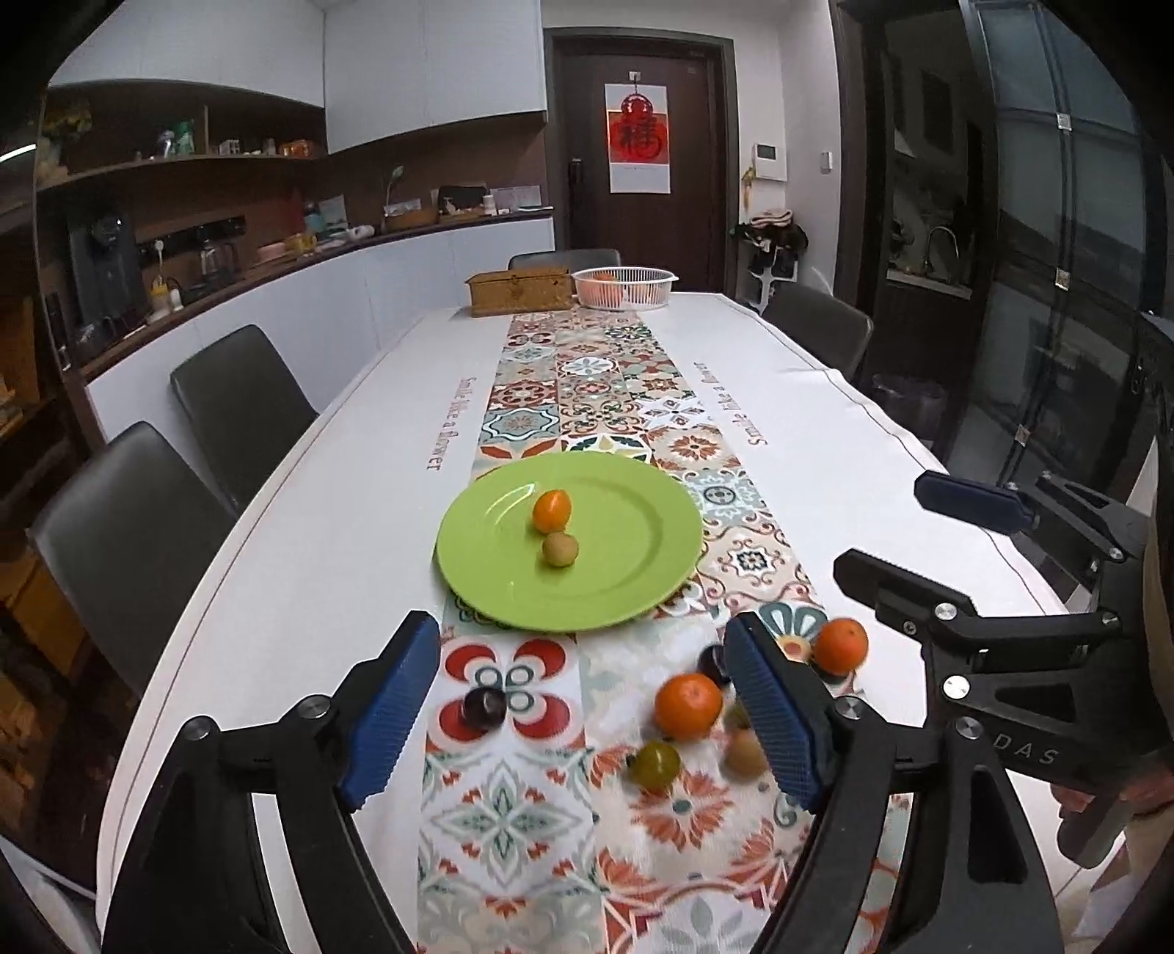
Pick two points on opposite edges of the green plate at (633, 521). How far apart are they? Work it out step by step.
True span ≈ 21.5 cm
Edges: (436, 549), (701, 534)
Span in the image = √((701 − 436)² + (549 − 534)²) = 265 px
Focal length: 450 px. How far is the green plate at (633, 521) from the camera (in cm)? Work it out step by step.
Distance from the camera = focal length × true span ÷ span in the image = 450 × 21.5 ÷ 265 = 36.5 cm
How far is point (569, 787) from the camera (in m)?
0.218
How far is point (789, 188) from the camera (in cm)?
178.0
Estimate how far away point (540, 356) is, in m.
0.766
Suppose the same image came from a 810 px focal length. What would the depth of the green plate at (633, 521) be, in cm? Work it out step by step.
Distance from the camera = focal length × true span ÷ span in the image = 810 × 21.5 ÷ 265 = 65.7 cm
